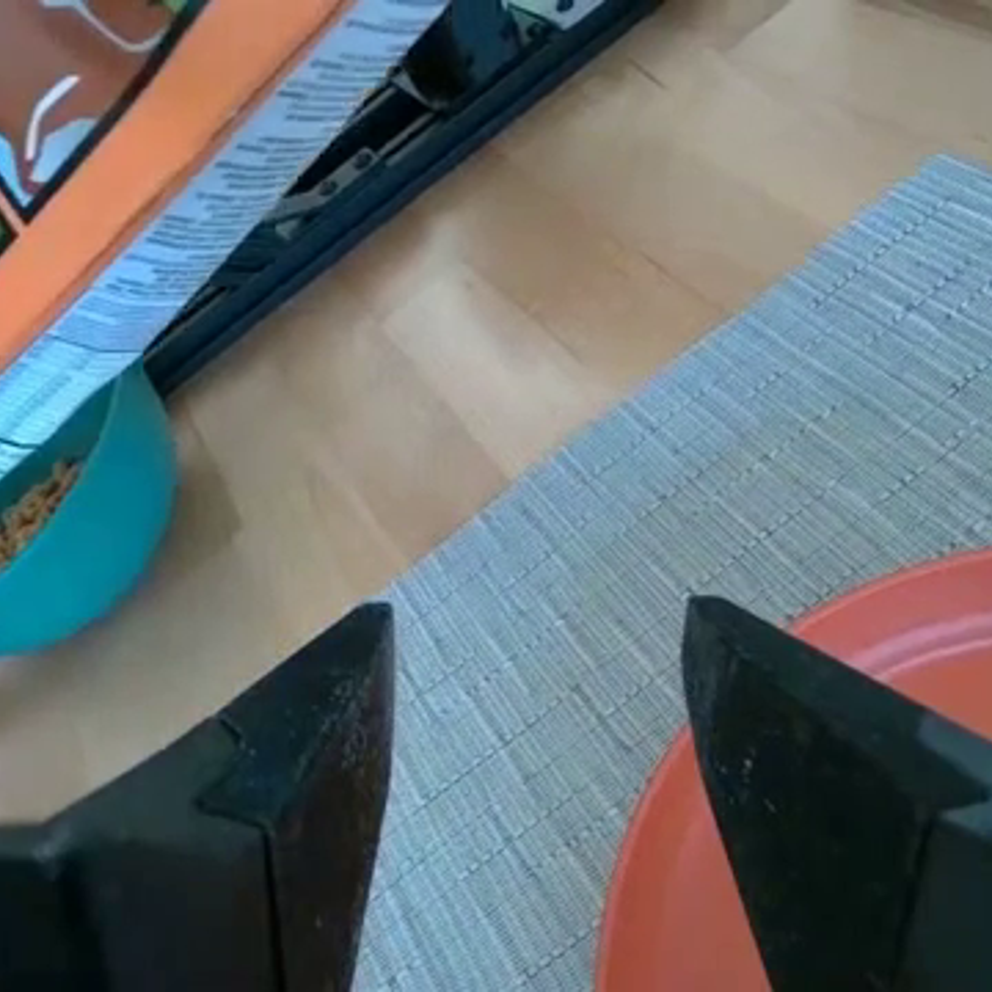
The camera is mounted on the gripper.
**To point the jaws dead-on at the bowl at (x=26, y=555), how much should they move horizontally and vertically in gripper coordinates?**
Left 15.8cm / down 7.2cm

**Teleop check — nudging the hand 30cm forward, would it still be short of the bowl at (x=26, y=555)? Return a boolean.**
False

